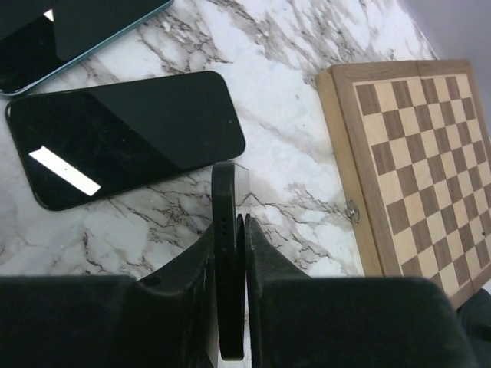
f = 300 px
Cutting a taut straight cable from the camera to each object, which object, the marble or the phone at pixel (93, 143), gets the longer cable?
the marble

From the camera's view, is it untrue that the marble is not to the right of the phone?
yes

If objects in the photo were listed from top to bottom, which of the phone or the marble would come later?
the phone

From the camera's perspective, if the gripper moves sideways to knock the phone aside, is the gripper side farthest from the phone its left or right?
right

If this were one lens of a stereo pair, which would show the larger disparity between left and right images: the phone or the marble?
the phone

